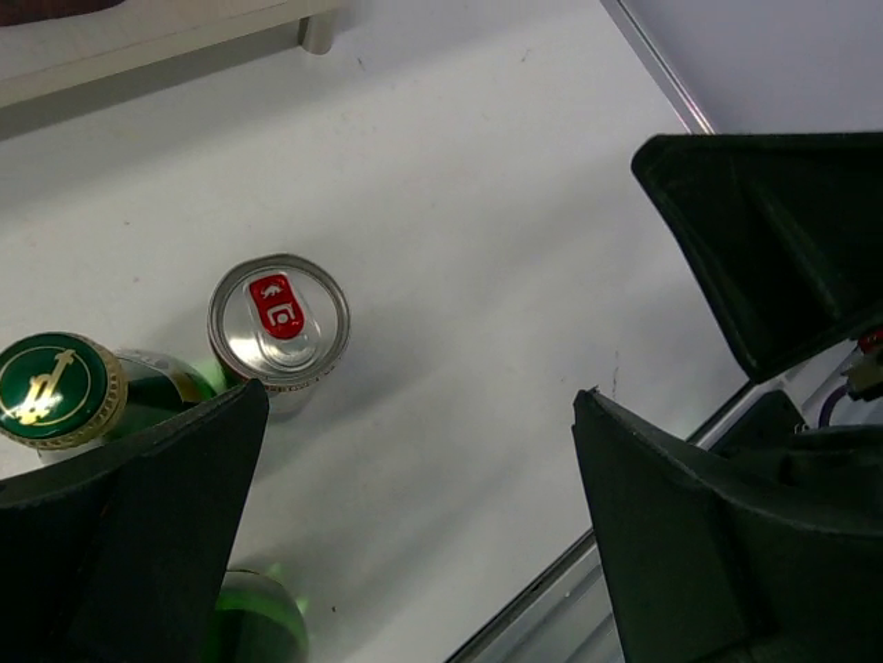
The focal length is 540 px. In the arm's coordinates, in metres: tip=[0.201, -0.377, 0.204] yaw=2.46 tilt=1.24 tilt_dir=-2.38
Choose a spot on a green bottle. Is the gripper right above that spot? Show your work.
Green bottle: pixel (72, 394)
Spot straight below the gripper: (315, 462)
Gap right in the image ~ -0.083 m
Gap up in the image ~ -0.006 m (as if seen from straight overhead; perspective puts the point's pixel above the landing spot)
Image right, in the arm's axes = (cos(yaw), sin(yaw)) = (cos(2.46), sin(2.46)) = (-0.777, 0.630)
Image up, in the arm's axes = (-sin(yaw), cos(yaw)) = (-0.630, -0.777)
Move = gap right * image right + gap up * image up = -0.083 * (-0.777, 0.630) + (-0.006) * (-0.630, -0.777) = (0.068, -0.048) m
Goal = tip + move = (0.201, -0.377) + (0.068, -0.048) = (0.269, -0.425) m
Distance to move = sqrt(0.068**2 + (-0.048)**2) = 0.083 m
Lined up (within 0.02 m)? 0.083 >= 0.02, so no
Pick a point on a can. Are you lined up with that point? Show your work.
Can: pixel (278, 310)
Spot straight below the gripper: (315, 462)
Gap right in the image ~ -0.037 m
Gap up in the image ~ 0.041 m
Image right, in the arm's axes = (cos(yaw), sin(yaw)) = (cos(2.46), sin(2.46)) = (-0.777, 0.630)
Image up, in the arm's axes = (-sin(yaw), cos(yaw)) = (-0.630, -0.777)
Move = gap right * image right + gap up * image up = -0.037 * (-0.777, 0.630) + 0.041 * (-0.630, -0.777) = (0.003, -0.055) m
Goal = tip + move = (0.201, -0.377) + (0.003, -0.055) = (0.204, -0.432) m
Distance to move = sqrt(0.003**2 + (-0.055)**2) = 0.055 m
Lined up (within 0.02 m)? 0.055 >= 0.02, so no
